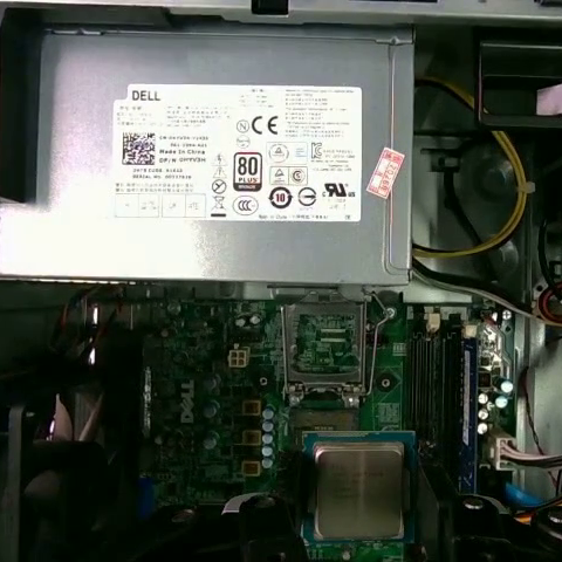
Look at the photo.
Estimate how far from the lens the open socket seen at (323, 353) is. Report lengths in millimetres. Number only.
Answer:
285
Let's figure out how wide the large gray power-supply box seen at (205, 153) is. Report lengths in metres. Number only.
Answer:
0.078
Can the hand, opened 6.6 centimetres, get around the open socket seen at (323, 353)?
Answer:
yes
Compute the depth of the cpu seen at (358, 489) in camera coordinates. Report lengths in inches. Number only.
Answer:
5.9
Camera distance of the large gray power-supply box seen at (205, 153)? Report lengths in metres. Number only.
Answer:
0.144
